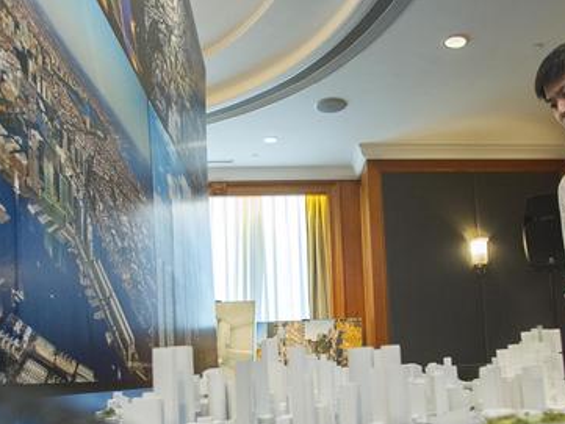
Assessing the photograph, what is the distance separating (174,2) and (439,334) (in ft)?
14.1

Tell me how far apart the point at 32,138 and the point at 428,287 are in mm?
5237

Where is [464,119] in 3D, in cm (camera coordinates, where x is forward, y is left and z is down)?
(541, -150, -76)

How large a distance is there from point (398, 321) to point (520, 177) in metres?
1.78

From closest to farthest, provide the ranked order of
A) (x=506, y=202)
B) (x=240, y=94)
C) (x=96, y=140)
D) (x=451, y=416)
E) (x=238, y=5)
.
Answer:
1. (x=451, y=416)
2. (x=96, y=140)
3. (x=238, y=5)
4. (x=240, y=94)
5. (x=506, y=202)

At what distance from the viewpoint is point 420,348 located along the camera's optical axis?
5699mm

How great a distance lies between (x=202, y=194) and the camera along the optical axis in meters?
2.92

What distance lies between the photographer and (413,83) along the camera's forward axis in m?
4.67

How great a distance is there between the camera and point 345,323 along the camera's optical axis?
549 centimetres

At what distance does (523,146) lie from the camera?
5.99 m

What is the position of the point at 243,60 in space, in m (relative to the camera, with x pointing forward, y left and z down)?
(4.51, 0.25, -1.01)

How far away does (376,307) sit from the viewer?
19.3 feet

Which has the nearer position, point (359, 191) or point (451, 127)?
point (451, 127)

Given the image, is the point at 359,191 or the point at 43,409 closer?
the point at 43,409

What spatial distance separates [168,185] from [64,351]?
3.22 feet

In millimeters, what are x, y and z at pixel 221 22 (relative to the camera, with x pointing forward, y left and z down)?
(4125, 362, -1146)

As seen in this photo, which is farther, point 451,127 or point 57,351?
point 451,127

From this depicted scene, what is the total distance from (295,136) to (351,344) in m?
1.82

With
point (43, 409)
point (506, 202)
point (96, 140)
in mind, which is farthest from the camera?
point (506, 202)

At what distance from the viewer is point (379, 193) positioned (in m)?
5.96

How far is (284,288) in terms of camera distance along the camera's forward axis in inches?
259

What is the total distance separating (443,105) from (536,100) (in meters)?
0.71

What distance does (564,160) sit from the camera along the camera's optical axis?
6.08 metres
